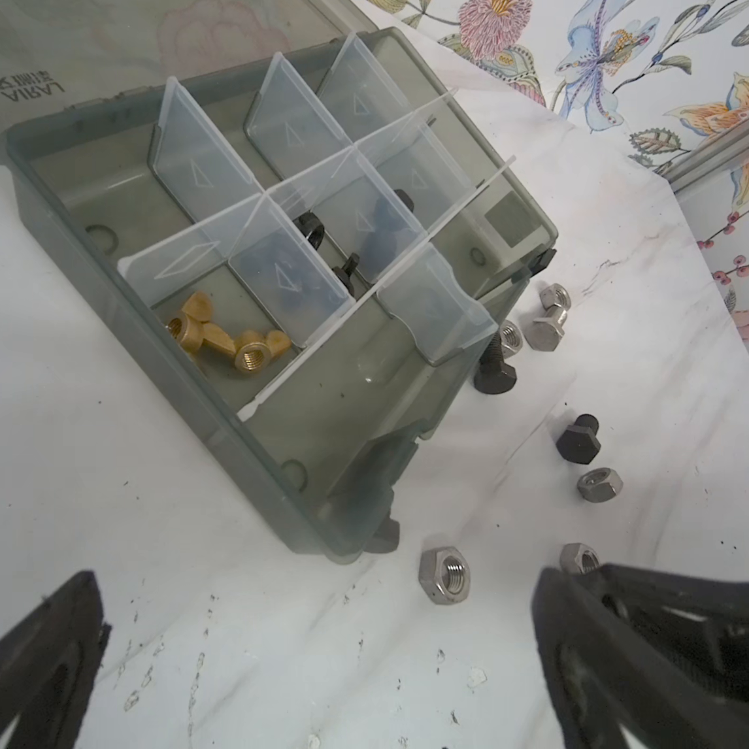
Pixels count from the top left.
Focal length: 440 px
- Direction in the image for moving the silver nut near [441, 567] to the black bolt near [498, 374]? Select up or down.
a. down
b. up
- b
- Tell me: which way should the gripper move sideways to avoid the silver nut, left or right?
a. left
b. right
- a
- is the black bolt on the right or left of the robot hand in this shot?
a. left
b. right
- b
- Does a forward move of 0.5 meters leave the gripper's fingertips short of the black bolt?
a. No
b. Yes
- a
